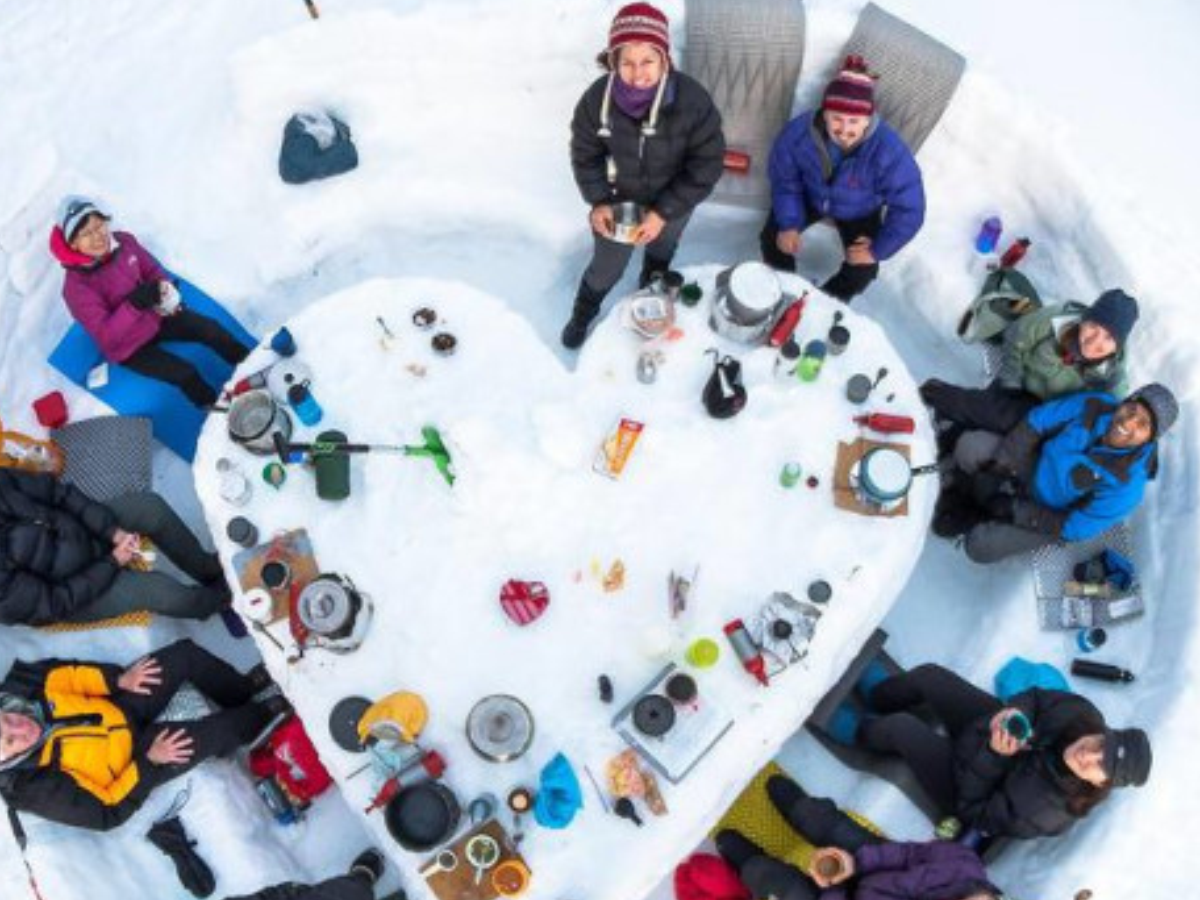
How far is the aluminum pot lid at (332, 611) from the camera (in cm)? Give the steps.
Edge pixels: (295, 607), (361, 607)
True span ≈ 32.5 cm
Span in pixels = 361 - 295 = 66 px
Focal length ≈ 1020 px
Distance from the camera = focal length · true span / span in pixels = 1020 · 32.5 / 66 = 502.3 cm
